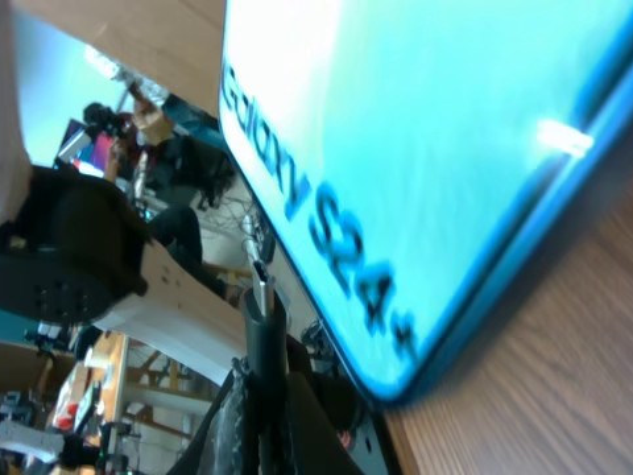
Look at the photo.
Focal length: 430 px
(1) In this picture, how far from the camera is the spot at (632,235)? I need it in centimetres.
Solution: Maybe 37.7 centimetres.
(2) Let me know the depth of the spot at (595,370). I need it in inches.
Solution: Roughly 14.2 inches from the viewpoint.
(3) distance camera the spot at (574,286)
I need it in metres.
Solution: I'd say 0.396 metres.
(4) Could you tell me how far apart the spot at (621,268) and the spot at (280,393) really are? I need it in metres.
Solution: I get 0.391 metres.
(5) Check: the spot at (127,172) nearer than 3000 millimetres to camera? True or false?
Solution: true
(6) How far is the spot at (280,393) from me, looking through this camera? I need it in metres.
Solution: I'd estimate 0.080 metres.
